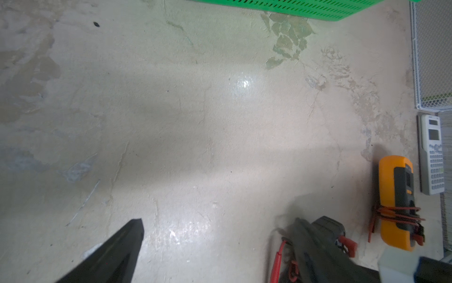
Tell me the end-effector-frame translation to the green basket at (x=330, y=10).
right 6.3 in / up 5.5 in / forward 8.7 in
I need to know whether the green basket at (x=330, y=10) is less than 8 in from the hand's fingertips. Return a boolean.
false
